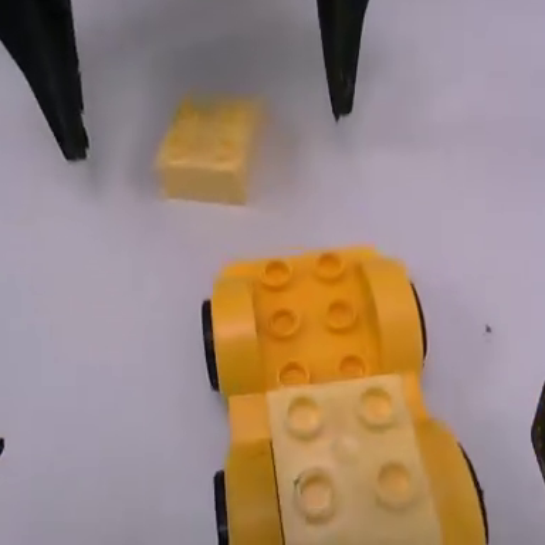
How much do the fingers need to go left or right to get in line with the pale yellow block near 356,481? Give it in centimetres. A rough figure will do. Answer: 2 right
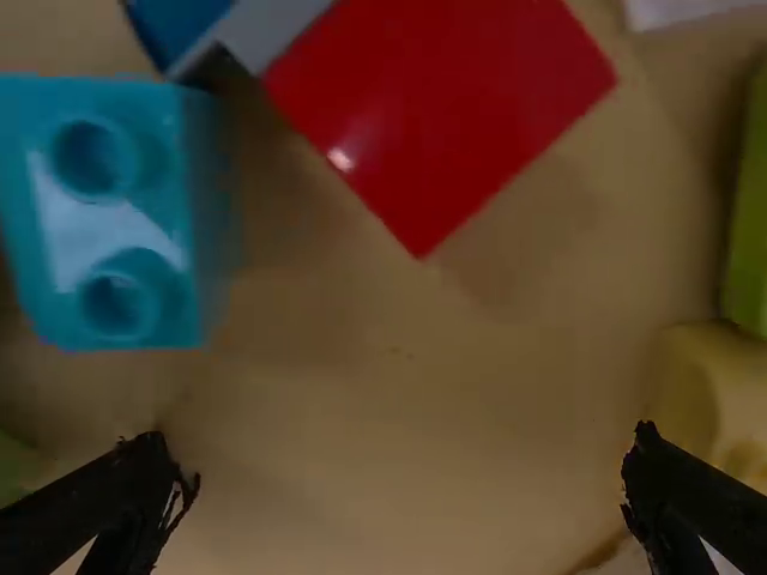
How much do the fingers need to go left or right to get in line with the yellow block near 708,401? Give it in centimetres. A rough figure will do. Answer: 7 right
